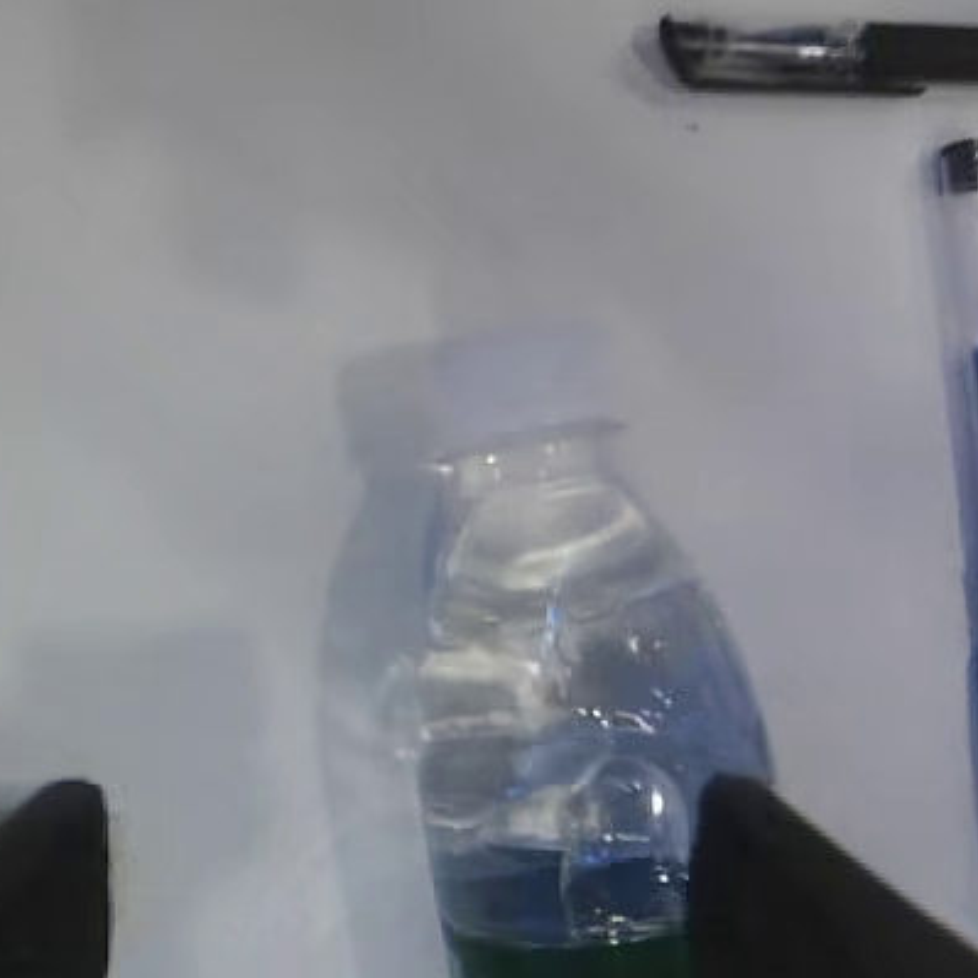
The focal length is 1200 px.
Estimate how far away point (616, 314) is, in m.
0.223
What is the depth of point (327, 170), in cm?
22.5
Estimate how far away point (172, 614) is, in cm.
22.6
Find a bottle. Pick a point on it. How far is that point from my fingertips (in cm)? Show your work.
Where the fingertips would meet: at (397, 865), depth: about 12.0 cm
Bottle: at (606, 626), depth: about 21.7 cm
Ahead = object depth - fingertip depth = 21.7 - 12.0 = 9.7 cm
Right of the fingertips: about 3.9 cm
Down from the fingertips: about -1.8 cm
Straight-line distance = sqrt(ahead^2 + right^2 + down^2) = sqrt(9.7^2 + 3.9^2 + (-1.8)^2) = 10.6 cm
